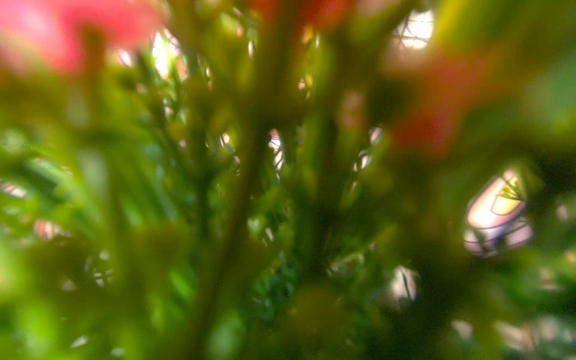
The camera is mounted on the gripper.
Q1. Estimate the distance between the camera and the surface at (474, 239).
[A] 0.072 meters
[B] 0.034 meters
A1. A

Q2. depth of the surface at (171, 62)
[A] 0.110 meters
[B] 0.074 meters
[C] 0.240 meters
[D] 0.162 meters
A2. B

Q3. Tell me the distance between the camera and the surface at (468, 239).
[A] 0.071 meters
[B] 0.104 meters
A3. A

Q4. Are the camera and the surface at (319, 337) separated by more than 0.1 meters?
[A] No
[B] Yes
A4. A

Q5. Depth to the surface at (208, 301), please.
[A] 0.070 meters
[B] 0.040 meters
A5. A

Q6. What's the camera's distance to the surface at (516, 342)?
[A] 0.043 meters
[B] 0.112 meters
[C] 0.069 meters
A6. C

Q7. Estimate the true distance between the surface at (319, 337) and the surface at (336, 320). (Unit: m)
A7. 0.008 meters

